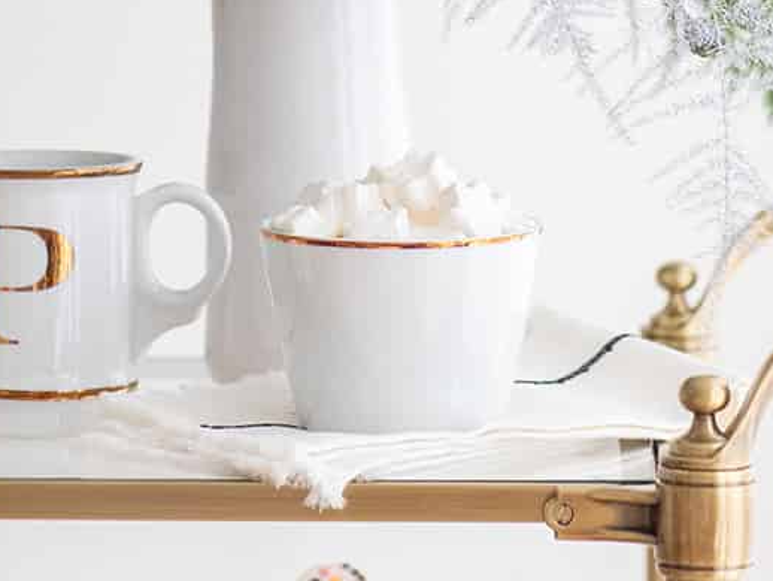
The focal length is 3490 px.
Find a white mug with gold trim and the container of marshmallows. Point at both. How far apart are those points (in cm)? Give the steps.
White mug with gold trim: at (51, 284), depth ≈ 131.4 cm
Container of marshmallows: at (402, 299), depth ≈ 127.4 cm
Gap in the image plane ≈ 13.2 cm
Depth gap = 131.4 - 127.4 = 4.0 cm
Distance = √(gap in the image plane² + depth gap²) = √(13.2² + 4.0²) = 13.8 cm
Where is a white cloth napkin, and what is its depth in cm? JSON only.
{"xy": [542, 424], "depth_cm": 131.3}
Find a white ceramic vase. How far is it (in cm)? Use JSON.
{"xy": [293, 97], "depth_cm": 141.6}
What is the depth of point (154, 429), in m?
1.310
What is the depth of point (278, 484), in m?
1.260
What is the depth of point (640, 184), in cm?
183.2
